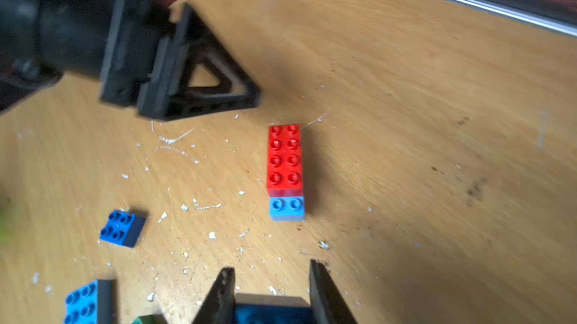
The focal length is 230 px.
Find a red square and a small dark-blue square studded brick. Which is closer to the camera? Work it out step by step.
Red square: at (284, 148), depth ≈ 21.3 cm
Small dark-blue square studded brick: at (123, 227), depth ≈ 25.0 cm
Depths: 21.3 < 25.0
Closer to the camera: red square
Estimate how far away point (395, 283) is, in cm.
19.4
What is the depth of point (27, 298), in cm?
25.3
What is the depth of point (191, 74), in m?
0.148
